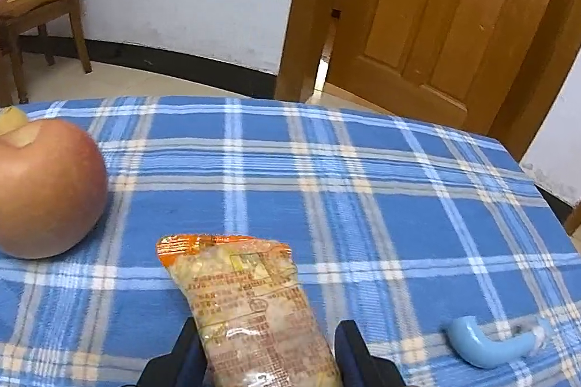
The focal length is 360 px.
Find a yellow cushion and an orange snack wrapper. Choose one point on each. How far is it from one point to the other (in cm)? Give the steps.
Yellow cushion: pixel (12, 7), depth ≈ 88.8 cm
Orange snack wrapper: pixel (268, 353), depth ≈ 10.4 cm
Offset in the image plane ≈ 140.5 cm
Depth offset = 88.8 − 10.4 = 78.4 cm
Distance = √(offset in the image plane² + depth offset²) = √(140.5² + 78.4²) = 160.9 cm
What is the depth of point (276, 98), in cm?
135.2
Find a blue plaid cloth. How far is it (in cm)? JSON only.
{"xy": [409, 226], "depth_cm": 21.5}
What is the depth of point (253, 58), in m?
1.27
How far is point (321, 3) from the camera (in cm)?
107.1
